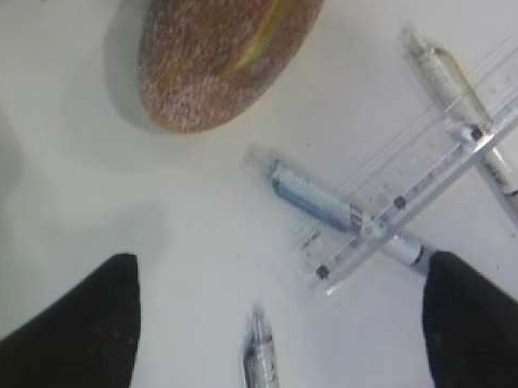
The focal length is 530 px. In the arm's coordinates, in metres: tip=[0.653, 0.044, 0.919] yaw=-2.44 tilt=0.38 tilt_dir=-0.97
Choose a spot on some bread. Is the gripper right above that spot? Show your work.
Bread: at (234, 8)
Going straight down, the gripper lands at: (266, 216)
Gap right in the image ≈ -0.015 m
Gap up in the image ≈ 0.087 m
Image right, in the arm's axes = (cos(yaw), sin(yaw)) = (cos(-2.44), sin(-2.44)) = (-0.764, -0.645)
Image up, in the arm's axes = (-sin(yaw), cos(yaw)) = (0.645, -0.764)
Move = gap right × image right + gap up × image up = -0.015 × (-0.764, -0.645) + 0.087 × (0.645, -0.764) = (0.068, -0.057) m
Goal = tip + move = (0.653, 0.044) + (0.068, -0.057) = (0.721, -0.013) m
Distance to move = √(0.068² + (-0.057)²) = 0.089 m
Lined up (within 0.02 m)? 0.089 ≥ 0.02, so no
